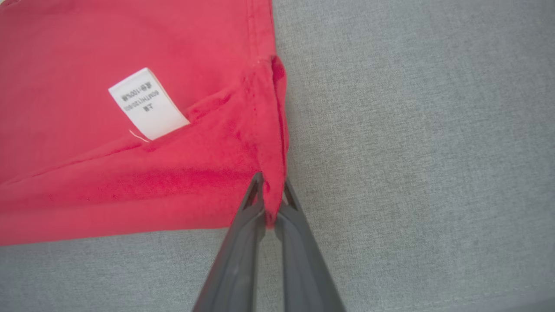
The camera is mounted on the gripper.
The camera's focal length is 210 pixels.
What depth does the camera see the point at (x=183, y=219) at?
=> Around 14.1 centimetres.
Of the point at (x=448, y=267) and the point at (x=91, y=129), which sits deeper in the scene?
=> That's the point at (x=91, y=129).
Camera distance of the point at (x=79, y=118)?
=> The depth is 16.4 centimetres.
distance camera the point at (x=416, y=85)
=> Close to 13.9 centimetres.
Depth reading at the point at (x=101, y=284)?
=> Depth: 15.0 centimetres.
